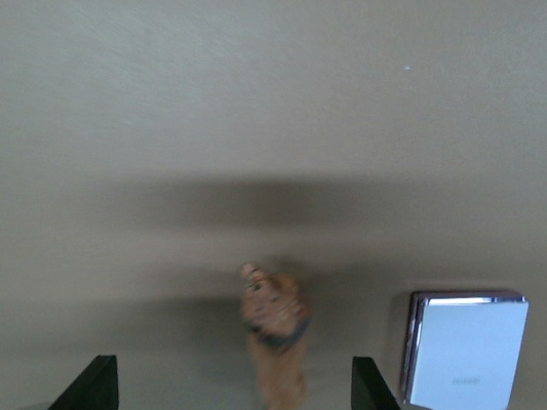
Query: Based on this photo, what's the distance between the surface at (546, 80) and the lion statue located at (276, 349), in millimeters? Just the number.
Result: 223
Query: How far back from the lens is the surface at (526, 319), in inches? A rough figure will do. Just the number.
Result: 11
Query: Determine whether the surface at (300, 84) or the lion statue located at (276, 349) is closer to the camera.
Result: lion statue located at (276, 349)
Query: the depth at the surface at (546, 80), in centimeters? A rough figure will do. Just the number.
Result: 24
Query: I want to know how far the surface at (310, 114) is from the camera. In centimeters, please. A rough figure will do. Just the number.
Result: 23
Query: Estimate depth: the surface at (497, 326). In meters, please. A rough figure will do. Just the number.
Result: 0.26
